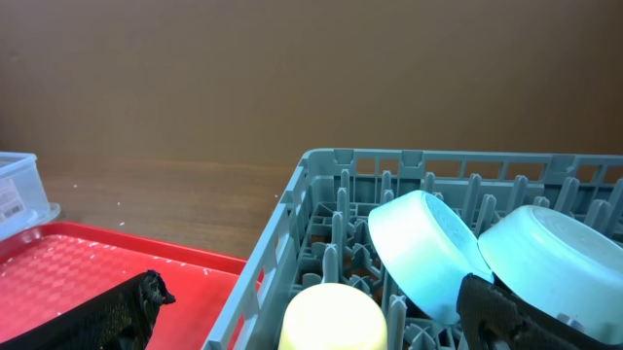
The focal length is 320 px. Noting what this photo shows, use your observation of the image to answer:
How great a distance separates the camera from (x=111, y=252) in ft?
1.371

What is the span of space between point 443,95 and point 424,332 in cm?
41.9

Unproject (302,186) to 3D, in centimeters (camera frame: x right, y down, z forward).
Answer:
(-0.8, 1.5, 39.7)

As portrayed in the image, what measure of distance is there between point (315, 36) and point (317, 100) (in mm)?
112

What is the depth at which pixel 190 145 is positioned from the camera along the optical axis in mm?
699

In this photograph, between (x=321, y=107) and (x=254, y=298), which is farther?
(x=321, y=107)

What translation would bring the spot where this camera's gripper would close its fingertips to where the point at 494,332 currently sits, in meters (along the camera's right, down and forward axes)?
(0.047, 0.005, -0.016)

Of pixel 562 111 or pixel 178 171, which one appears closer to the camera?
pixel 562 111

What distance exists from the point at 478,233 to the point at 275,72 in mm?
430

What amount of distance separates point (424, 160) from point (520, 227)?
185mm

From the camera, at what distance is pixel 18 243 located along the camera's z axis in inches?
17.18

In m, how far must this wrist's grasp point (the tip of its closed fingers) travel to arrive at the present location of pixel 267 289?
0.183

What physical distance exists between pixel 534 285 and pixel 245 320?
22.0 cm

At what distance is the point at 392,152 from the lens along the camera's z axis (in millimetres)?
439

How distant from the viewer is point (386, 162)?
44.6cm

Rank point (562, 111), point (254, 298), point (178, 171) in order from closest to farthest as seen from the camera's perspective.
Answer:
1. point (254, 298)
2. point (562, 111)
3. point (178, 171)

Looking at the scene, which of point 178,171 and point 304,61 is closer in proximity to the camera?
point 304,61

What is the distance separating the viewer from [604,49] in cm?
46.9

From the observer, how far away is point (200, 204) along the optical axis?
1.752ft

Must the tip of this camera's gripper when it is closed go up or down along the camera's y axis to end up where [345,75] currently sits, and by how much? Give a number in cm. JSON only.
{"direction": "up", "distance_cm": 21.2}

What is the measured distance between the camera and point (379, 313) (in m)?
0.181

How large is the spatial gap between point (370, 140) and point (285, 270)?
14.27 inches

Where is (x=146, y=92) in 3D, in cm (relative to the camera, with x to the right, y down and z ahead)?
(-34.6, -17.3, 67.0)

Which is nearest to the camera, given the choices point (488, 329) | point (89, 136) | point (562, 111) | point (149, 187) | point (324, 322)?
point (488, 329)

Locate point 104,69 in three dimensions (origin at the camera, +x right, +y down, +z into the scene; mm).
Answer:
(-436, -224, 670)

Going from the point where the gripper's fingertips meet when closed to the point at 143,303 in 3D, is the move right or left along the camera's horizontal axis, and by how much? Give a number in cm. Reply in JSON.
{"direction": "left", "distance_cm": 4.5}

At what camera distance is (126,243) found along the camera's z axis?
1.385 feet
